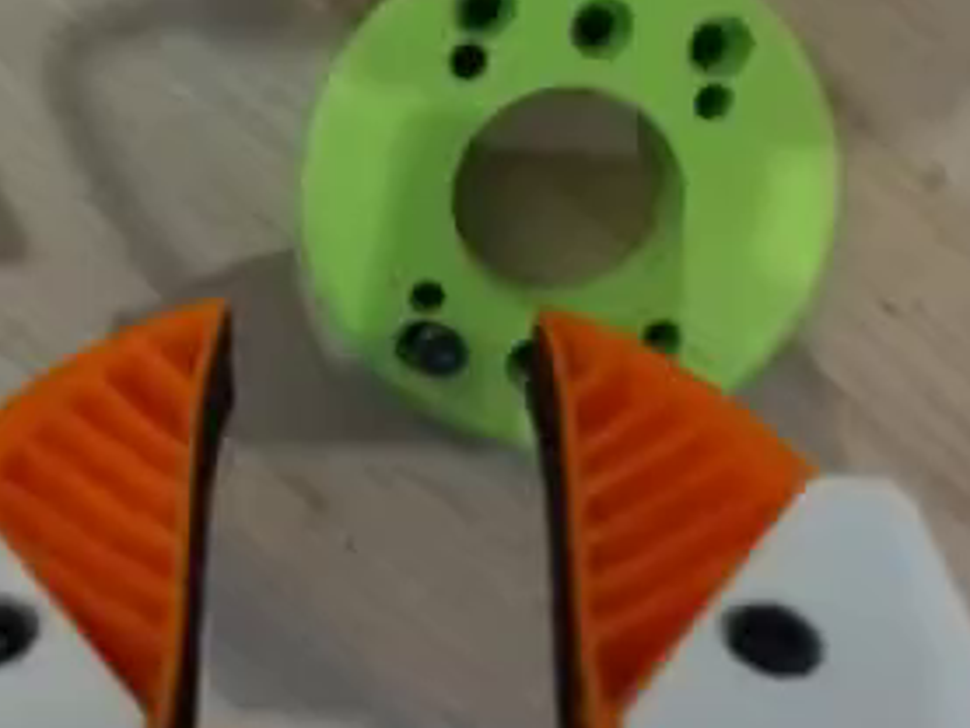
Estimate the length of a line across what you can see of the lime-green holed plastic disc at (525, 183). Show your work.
Actual size ~ 9.1 cm
Edges: (303, 241), (825, 106)
Size in pixels = sqrt((825 - 303)**2 + (241 - 106)**2) = 539 px
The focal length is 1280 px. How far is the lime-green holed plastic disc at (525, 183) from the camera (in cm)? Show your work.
Depth = focal length * actual size / size in pixels = 1280 * 9.1 / 539 = 21.6 cm
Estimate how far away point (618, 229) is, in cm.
23.2
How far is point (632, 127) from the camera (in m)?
0.229
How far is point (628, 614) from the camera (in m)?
0.146
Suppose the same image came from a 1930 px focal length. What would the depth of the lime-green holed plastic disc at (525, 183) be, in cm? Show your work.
Depth = focal length * actual size / size in pixels = 1930 * 9.1 / 539 = 32.6 cm
